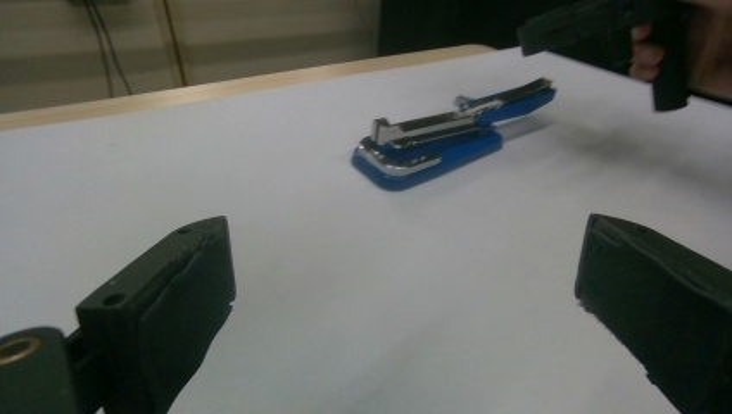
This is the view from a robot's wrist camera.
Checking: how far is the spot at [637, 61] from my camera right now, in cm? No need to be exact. The distance between the lens and the spot at [637, 61] is 30cm.
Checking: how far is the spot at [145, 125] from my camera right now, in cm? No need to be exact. The distance between the lens and the spot at [145, 125] is 32cm.
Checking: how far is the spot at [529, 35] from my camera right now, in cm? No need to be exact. The distance between the lens and the spot at [529, 35] is 31cm.
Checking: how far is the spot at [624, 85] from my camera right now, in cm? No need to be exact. The distance between the lens and the spot at [624, 85] is 49cm.
